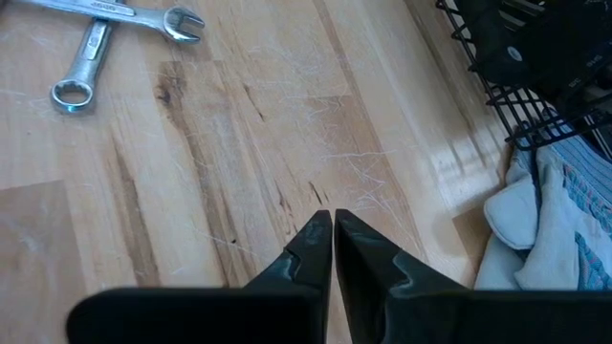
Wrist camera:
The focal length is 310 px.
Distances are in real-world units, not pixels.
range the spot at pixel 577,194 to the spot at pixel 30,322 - 393 mm
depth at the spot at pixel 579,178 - 298 mm
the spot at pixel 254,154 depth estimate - 174 mm
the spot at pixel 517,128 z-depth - 316 mm
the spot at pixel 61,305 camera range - 116 mm
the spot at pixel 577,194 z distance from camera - 283 mm
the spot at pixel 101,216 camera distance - 131 mm
